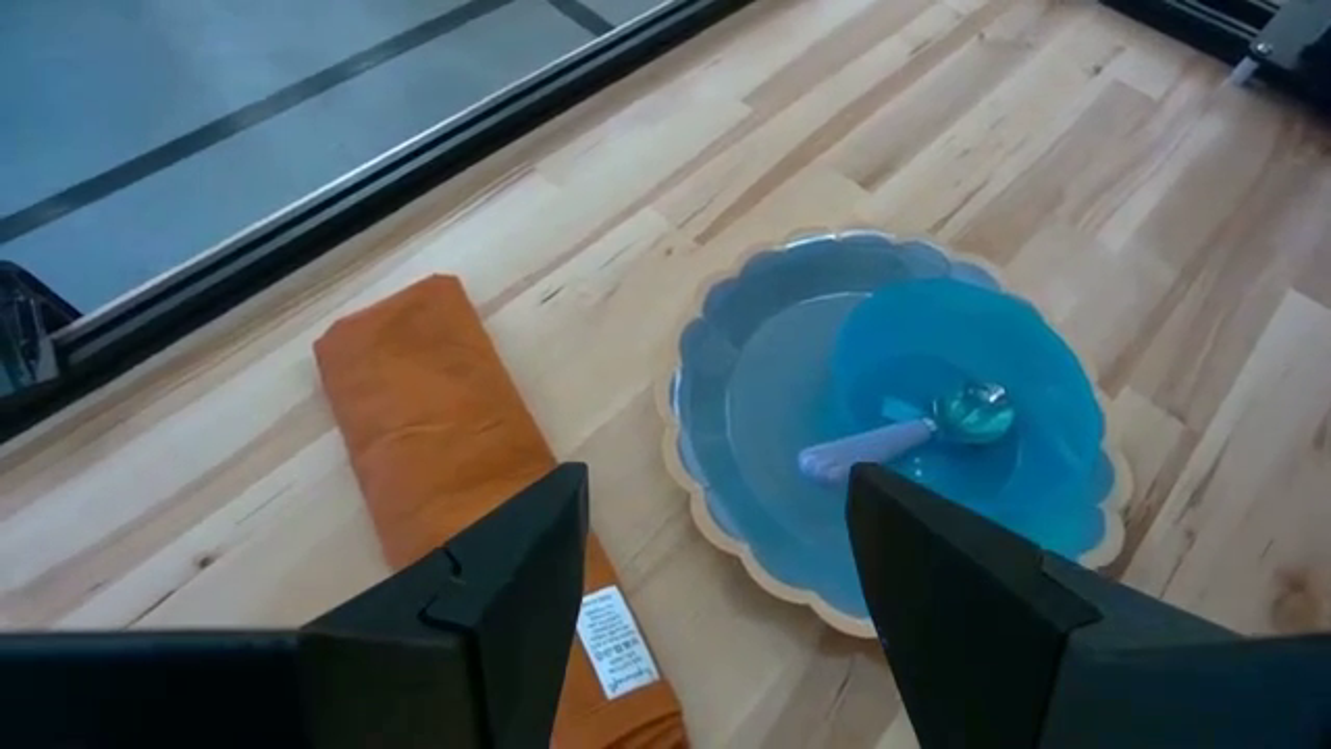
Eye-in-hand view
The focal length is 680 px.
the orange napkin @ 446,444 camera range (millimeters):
295
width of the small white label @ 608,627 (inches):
0.8
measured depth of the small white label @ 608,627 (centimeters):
26.0
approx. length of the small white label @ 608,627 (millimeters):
39
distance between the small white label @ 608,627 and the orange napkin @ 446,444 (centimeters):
10.6
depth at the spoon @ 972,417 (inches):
12.8
